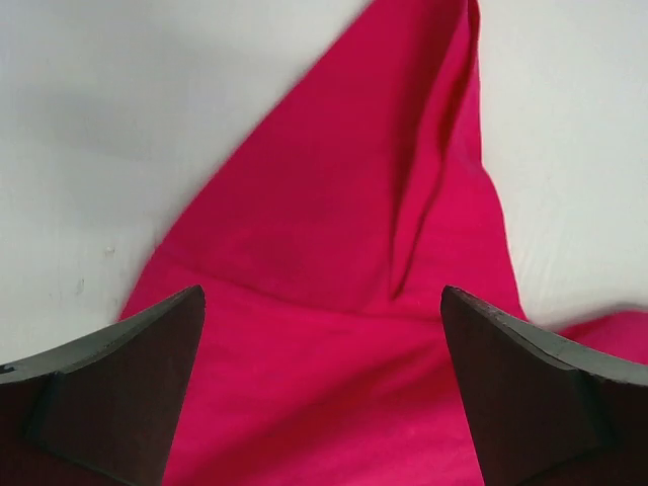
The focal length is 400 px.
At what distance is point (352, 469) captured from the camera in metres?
0.23

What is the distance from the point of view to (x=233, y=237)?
0.630 feet

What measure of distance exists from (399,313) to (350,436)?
0.08m

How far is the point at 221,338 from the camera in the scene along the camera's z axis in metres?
0.20

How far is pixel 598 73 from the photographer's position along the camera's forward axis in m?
0.22

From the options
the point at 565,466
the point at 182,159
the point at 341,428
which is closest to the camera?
the point at 565,466

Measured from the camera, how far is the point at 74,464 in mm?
74

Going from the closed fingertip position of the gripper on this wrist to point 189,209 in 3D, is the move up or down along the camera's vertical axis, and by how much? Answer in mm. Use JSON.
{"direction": "up", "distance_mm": 36}

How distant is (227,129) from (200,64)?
0.097 ft

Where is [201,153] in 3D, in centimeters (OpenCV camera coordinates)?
(-5.8, -4.5, 18.5)

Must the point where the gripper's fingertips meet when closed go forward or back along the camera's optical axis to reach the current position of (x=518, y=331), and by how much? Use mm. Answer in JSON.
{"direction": "back", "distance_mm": 53}

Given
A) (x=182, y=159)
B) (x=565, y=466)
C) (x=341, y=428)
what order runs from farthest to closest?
(x=341, y=428)
(x=182, y=159)
(x=565, y=466)

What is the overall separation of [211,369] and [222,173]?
0.330 ft

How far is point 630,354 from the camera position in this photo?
272mm

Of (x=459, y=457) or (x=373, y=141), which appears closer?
(x=373, y=141)

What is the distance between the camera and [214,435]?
0.22 m

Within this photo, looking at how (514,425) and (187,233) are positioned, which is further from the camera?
(187,233)

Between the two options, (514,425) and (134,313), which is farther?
(134,313)

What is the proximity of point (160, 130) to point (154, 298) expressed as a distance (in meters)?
0.08

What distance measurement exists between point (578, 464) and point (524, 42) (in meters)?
0.21

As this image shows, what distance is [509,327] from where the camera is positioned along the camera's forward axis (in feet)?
0.33

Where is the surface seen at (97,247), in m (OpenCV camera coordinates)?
(-0.108, -0.001, 0.186)

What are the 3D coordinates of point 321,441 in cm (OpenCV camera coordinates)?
(-0.3, 11.1, 22.8)

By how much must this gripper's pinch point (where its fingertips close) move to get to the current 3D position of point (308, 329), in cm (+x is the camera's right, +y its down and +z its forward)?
(-0.8, 2.6, 6.2)

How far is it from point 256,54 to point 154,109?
5.2 cm

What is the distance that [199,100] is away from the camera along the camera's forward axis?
0.18 metres

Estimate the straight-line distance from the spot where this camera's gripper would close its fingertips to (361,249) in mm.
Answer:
61
